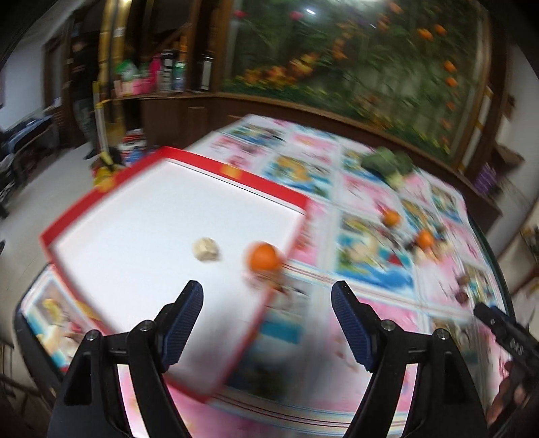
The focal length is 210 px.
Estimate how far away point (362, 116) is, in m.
1.091
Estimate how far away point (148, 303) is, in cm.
15.5
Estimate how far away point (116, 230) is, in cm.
20.1
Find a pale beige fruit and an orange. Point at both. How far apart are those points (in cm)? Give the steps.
Pale beige fruit: at (205, 249), depth ≈ 20.0 cm
Orange: at (264, 255), depth ≈ 18.7 cm
Gap in the image plane ≈ 5.9 cm
Depth gap = 20.0 - 18.7 = 1.3 cm
Distance = √(gap in the image plane² + depth gap²) = √(5.9² + 1.3²) = 6.0 cm
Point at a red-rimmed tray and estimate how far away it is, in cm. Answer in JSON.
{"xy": [269, 183], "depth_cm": 28.6}
